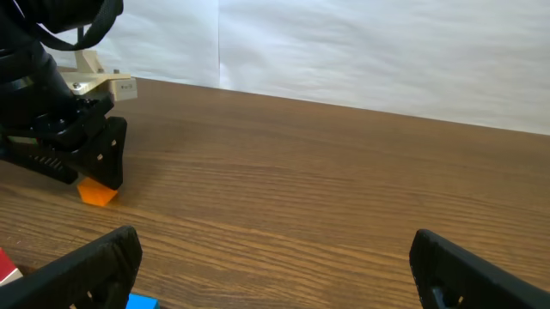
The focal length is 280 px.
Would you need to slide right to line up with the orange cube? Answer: No
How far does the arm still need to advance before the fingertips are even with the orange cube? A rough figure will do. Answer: 18 cm
